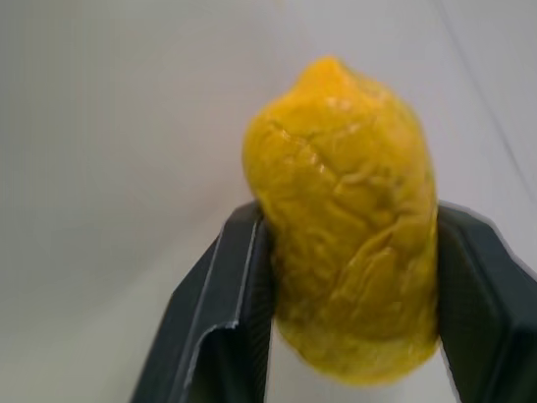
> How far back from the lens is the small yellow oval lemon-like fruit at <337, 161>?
7.2 cm.
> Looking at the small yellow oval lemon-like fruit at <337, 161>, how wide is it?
3.2 cm.
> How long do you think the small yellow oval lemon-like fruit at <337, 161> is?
6.9 cm.
